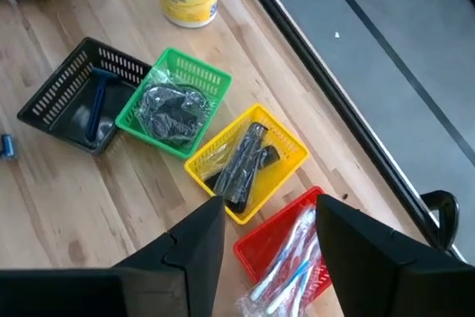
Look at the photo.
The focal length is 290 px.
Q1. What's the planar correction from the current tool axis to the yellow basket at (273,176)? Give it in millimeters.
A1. 32 millimeters right and 135 millimeters down

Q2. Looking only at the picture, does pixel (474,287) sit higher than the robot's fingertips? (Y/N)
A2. N

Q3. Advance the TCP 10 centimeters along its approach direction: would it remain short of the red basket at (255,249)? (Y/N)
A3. Y

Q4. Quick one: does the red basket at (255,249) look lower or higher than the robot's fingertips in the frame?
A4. lower

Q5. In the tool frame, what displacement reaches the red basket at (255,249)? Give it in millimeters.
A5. 3 millimeters right, 211 millimeters down and 242 millimeters forward

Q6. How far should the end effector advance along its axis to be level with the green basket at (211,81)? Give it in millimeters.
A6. 386 millimeters

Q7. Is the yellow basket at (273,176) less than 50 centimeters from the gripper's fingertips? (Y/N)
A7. Y

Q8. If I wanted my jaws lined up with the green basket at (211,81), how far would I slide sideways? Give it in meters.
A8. 0.067 meters left

